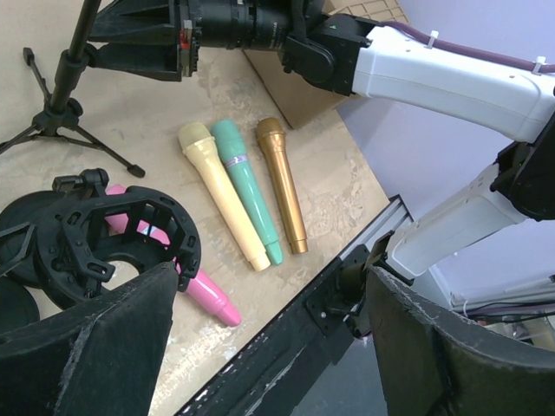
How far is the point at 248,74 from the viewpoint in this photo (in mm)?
693

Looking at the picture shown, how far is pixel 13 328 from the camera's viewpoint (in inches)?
14.20

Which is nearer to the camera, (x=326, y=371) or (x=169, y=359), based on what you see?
(x=169, y=359)

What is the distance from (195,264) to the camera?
272mm

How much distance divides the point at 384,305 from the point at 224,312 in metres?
0.394

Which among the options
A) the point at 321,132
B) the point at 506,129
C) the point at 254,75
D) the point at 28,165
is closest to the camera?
the point at 506,129

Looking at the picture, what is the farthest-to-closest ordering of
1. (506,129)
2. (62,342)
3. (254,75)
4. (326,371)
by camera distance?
1. (254,75)
2. (326,371)
3. (506,129)
4. (62,342)

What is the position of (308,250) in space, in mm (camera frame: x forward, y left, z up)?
(643, -54, -73)

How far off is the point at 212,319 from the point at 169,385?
0.308 feet

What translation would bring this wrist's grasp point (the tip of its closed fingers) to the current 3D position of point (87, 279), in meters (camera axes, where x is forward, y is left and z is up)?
(0.074, 0.110, -0.017)

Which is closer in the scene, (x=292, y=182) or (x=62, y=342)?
(x=62, y=342)

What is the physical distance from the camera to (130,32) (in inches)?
13.03

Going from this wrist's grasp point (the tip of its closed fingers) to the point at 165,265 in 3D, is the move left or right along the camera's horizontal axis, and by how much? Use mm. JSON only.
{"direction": "left", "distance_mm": 39}

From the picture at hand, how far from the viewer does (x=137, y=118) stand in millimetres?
528

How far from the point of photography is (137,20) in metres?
0.338

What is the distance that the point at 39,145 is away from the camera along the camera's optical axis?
44.2 centimetres

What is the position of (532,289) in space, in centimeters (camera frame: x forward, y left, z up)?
(72.7, -51.8, -16.4)

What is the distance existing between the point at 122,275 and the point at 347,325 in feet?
1.217

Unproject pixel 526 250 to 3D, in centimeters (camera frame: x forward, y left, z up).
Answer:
(73.9, -51.3, -8.8)

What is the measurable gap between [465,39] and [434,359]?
2.373ft

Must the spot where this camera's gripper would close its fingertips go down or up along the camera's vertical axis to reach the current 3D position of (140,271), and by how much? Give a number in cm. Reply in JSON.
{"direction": "down", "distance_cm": 2.4}

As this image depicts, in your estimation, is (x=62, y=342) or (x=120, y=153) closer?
(x=62, y=342)

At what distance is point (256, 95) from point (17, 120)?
37.6 cm

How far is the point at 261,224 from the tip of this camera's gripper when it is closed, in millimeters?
414

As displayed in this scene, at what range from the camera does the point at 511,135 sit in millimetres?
341

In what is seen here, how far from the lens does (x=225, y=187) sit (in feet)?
1.778

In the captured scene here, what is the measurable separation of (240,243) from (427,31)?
1.702 feet
